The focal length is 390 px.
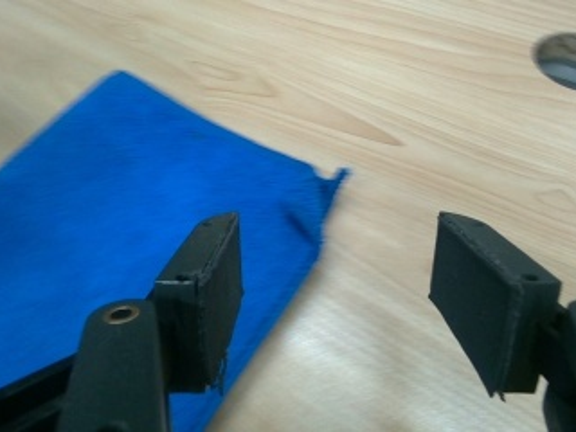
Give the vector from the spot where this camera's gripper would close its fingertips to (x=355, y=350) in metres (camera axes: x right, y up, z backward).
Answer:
(0.011, -0.043, -0.031)

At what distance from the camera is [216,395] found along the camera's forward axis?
13.8 cm

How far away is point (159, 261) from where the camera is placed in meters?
0.161

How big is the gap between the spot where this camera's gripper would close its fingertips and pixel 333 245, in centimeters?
5.3

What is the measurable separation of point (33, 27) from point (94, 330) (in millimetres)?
276

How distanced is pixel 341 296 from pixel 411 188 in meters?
0.061

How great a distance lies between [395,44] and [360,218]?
0.120m

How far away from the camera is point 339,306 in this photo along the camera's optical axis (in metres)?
0.152

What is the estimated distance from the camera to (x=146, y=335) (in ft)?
0.203

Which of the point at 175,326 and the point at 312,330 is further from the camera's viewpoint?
the point at 312,330

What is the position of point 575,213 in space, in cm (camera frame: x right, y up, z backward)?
(12.4, 0.1, -16.3)

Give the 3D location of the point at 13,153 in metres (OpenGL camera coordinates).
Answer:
(-0.140, 0.032, -0.204)

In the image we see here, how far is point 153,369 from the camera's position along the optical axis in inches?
2.18

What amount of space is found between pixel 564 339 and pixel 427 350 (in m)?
0.084

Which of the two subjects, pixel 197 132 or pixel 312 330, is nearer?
pixel 312 330

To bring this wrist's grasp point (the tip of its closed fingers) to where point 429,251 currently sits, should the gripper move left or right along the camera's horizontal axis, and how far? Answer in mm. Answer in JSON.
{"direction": "right", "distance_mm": 45}

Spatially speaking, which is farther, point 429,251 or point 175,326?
point 429,251

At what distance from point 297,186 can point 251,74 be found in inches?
3.44

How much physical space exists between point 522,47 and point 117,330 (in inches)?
9.87

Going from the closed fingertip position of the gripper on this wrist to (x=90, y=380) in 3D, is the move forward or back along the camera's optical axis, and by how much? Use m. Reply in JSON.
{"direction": "back", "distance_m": 0.058}

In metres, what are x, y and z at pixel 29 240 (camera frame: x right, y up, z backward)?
(-0.111, -0.010, -0.173)

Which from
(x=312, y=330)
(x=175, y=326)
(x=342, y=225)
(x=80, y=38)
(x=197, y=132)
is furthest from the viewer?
(x=80, y=38)

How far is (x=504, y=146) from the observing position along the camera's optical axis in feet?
0.601

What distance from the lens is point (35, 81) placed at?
0.232 meters

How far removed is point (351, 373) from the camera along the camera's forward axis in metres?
0.139

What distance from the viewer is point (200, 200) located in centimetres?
17.5

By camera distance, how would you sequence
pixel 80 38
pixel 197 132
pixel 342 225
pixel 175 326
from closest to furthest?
pixel 175 326 → pixel 342 225 → pixel 197 132 → pixel 80 38
